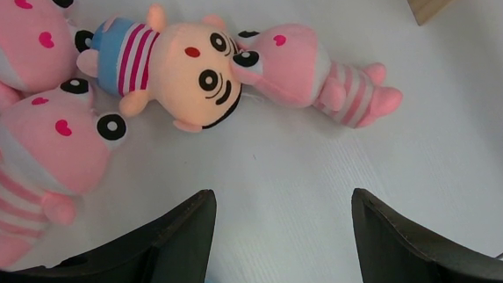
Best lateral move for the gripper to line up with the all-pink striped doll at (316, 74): right.
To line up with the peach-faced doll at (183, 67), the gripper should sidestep left.
